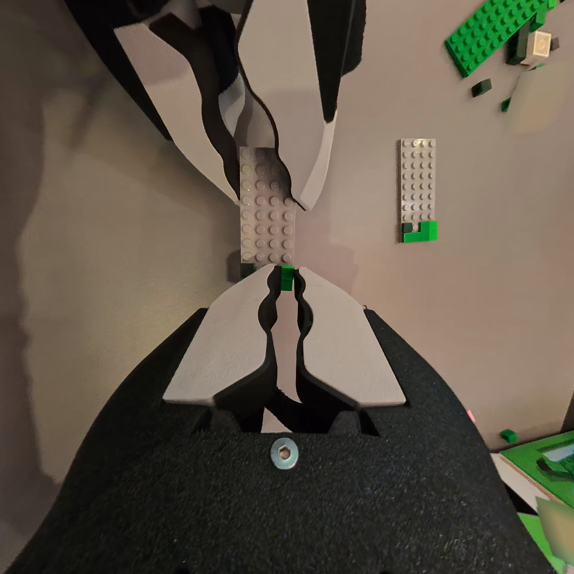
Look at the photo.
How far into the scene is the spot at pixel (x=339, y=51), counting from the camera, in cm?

7.7 cm

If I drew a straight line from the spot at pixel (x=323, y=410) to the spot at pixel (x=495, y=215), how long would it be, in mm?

255 mm

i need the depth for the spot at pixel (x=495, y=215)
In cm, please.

22.0 cm

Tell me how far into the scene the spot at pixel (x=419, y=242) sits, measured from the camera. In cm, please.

20.7 cm

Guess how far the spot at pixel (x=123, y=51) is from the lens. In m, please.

0.092 m

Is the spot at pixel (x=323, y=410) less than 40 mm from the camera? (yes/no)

no

